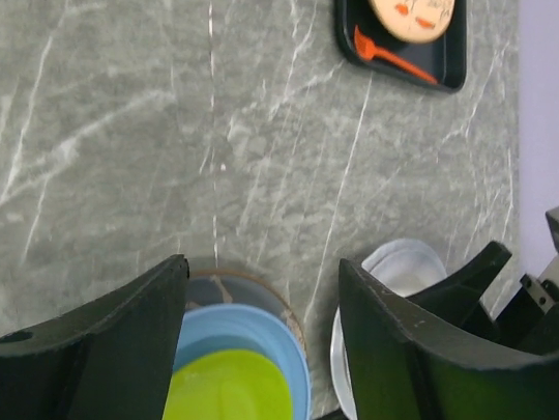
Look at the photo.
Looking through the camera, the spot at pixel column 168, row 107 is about 321 millimetres away.
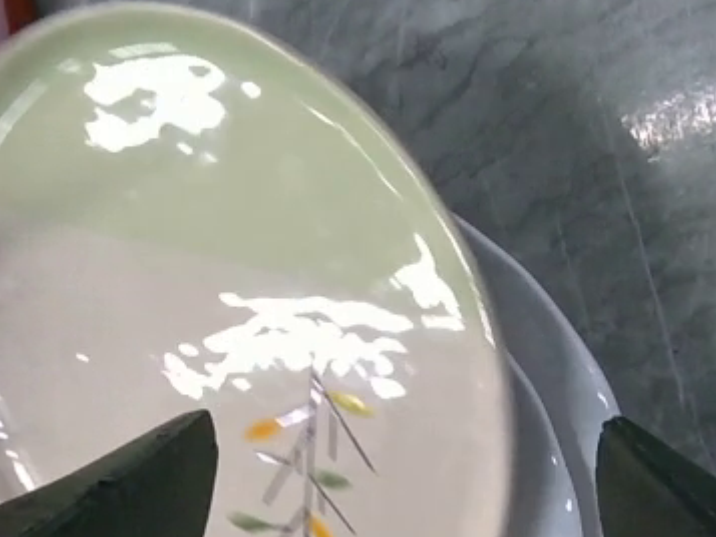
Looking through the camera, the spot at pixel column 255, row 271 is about 225 millimetres away.
